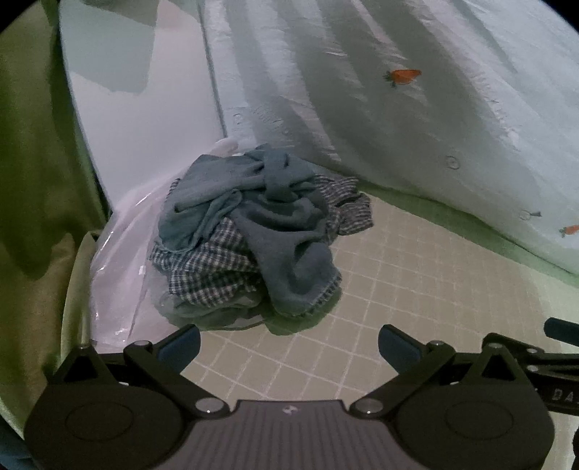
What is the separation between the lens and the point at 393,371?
0.29 m

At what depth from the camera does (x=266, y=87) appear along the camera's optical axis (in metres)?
0.51

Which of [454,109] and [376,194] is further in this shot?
[376,194]

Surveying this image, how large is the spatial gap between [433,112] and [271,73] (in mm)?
341

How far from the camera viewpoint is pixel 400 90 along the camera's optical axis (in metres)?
0.37

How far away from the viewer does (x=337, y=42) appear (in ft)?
1.20

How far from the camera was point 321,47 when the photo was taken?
39.0 centimetres

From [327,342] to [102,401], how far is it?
303 millimetres

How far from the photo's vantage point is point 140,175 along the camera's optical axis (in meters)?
0.47

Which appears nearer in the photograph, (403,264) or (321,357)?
(321,357)

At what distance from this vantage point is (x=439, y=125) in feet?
1.24

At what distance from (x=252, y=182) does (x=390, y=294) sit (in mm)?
256

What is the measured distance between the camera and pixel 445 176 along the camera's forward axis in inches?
17.68

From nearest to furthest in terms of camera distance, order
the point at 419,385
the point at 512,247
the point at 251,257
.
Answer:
the point at 419,385
the point at 251,257
the point at 512,247

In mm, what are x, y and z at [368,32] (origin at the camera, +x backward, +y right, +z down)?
(-319, 138, -378)

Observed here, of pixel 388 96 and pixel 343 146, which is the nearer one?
pixel 388 96

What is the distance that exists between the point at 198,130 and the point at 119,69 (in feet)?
0.82

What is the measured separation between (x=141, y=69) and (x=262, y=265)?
1.520 feet

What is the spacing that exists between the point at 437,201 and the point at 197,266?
0.53 metres

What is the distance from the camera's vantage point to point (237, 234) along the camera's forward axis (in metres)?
0.31

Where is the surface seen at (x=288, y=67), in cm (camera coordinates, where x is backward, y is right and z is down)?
(-45.4, 0.5, -39.0)

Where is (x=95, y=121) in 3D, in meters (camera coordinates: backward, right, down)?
(-0.339, -0.334, -0.238)

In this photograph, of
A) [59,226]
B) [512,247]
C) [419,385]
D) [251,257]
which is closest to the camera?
[419,385]
